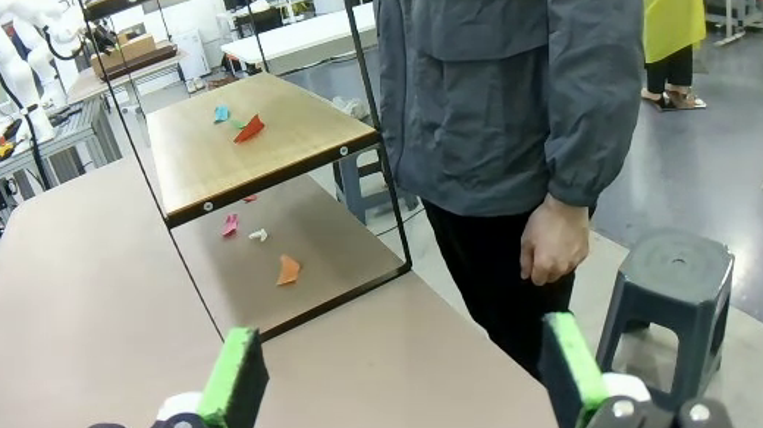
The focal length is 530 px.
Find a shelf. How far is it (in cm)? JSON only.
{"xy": [279, 147], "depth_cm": 49.5}
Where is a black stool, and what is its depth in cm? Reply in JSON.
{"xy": [666, 273], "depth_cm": 104.9}
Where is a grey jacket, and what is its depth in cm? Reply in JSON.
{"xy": [512, 37], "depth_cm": 53.9}
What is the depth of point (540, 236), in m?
0.532
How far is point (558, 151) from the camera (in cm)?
49.6
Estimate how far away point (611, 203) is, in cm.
201.3
